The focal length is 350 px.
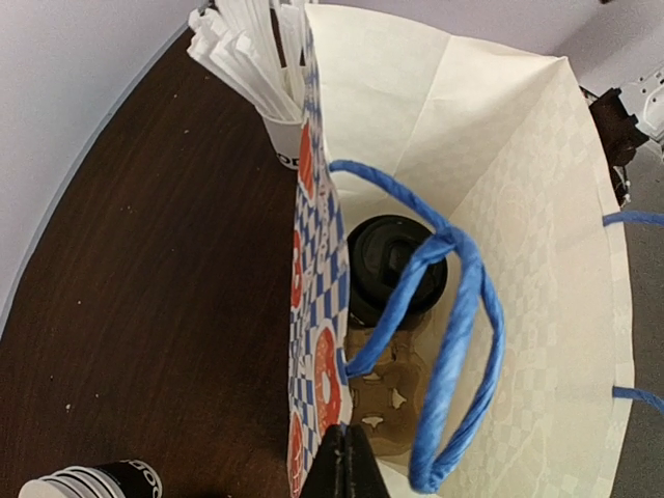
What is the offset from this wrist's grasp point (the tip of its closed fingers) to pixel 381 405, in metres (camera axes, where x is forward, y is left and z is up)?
(0.254, -0.042, -0.101)

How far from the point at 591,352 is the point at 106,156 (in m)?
0.598

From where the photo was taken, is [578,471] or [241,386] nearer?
[578,471]

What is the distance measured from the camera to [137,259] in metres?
0.388

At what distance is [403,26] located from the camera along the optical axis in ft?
0.489

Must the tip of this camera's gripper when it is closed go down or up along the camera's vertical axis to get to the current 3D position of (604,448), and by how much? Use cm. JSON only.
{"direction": "down", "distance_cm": 2.9}

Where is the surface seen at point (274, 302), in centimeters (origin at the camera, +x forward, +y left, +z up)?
(38.1, 7.4, -4.8)

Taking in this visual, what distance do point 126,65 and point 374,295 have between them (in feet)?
1.886

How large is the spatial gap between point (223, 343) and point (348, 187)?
21.6 centimetres

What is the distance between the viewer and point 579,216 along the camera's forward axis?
14.7 centimetres

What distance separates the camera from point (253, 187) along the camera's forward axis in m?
0.423

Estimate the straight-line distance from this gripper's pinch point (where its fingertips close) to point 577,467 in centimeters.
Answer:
12.2

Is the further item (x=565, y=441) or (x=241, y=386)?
(x=241, y=386)

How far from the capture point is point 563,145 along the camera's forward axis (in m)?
0.159

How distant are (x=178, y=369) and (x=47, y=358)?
0.211 m

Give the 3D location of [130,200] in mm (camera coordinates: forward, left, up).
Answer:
(412, 287, 80)

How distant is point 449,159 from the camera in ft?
0.811

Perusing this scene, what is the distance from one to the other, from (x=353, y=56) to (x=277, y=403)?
327 millimetres

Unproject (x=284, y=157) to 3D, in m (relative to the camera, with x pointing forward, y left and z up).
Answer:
(0.405, 0.068, 0.123)

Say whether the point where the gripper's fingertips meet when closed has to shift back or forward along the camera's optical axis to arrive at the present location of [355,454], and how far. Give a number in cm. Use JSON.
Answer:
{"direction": "back", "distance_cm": 1.8}

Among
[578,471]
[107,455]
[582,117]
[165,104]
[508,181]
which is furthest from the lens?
[165,104]

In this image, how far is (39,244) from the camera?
388 millimetres

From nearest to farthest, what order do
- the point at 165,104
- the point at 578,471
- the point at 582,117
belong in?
1. the point at 578,471
2. the point at 582,117
3. the point at 165,104

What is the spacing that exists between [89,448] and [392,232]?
0.436 m

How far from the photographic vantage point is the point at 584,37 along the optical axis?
0.423m

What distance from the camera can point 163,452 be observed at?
0.320 m

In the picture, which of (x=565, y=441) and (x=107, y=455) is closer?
(x=565, y=441)
